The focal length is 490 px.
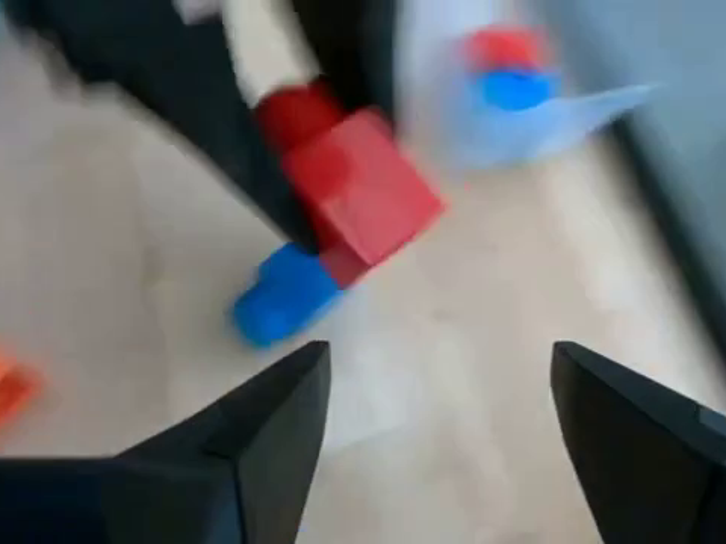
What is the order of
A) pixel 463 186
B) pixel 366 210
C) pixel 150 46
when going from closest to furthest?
1. pixel 150 46
2. pixel 366 210
3. pixel 463 186

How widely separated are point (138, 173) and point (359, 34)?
0.161 meters

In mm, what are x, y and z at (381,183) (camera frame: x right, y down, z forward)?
(6, -25, 138)

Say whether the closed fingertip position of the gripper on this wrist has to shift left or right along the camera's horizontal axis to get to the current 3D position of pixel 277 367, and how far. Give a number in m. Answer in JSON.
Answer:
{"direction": "left", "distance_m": 0.033}

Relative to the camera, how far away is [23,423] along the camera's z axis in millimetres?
200

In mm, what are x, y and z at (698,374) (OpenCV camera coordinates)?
(202, 61, 281)

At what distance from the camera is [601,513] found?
3.24 inches

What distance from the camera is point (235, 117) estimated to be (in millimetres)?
117

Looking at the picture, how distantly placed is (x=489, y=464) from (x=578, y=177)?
0.196 meters

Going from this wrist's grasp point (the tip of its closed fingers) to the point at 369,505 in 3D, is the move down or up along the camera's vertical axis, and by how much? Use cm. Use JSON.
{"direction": "down", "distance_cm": 8.4}

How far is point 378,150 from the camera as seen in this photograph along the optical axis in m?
0.140

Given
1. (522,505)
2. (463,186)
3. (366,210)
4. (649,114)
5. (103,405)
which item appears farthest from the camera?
(649,114)

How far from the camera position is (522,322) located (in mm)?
267

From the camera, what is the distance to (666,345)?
11.13 inches

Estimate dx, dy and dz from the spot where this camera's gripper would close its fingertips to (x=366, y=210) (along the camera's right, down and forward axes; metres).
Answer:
(-0.016, -0.036, 0.027)

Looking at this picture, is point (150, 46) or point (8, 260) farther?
point (8, 260)

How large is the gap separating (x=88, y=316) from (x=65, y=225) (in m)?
0.046

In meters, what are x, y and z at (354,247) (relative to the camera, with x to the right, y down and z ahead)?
(-0.002, -0.007, 0.132)

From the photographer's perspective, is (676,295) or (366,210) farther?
(676,295)

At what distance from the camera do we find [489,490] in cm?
22.9

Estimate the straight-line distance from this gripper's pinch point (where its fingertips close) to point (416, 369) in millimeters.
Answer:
139

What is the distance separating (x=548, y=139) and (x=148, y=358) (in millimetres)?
254

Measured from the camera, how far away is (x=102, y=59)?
3.63 inches

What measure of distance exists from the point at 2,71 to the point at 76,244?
10.3 cm

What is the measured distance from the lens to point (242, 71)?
28.7 cm

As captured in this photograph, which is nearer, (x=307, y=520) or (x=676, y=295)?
(x=307, y=520)
